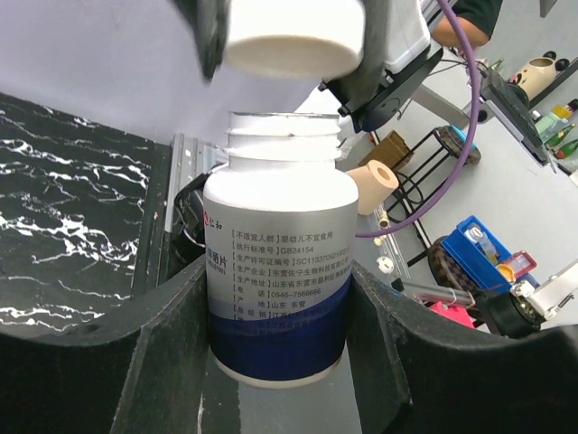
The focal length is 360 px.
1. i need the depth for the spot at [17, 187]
49.4 centimeters.
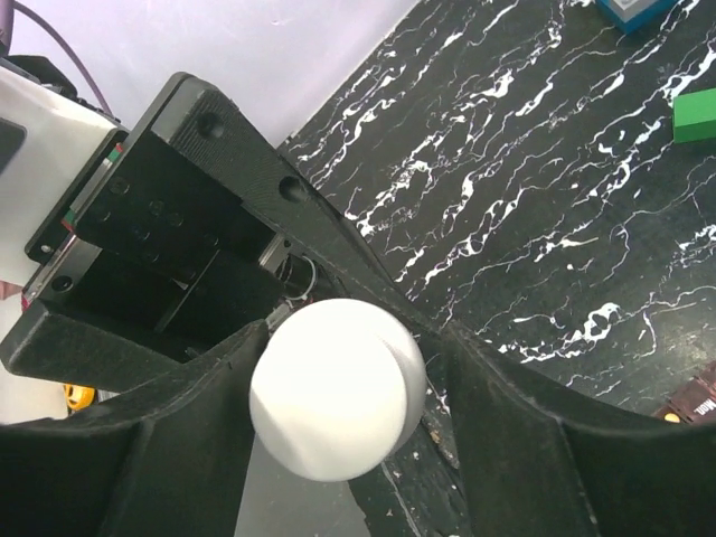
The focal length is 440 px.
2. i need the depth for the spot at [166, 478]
7.0 centimeters.
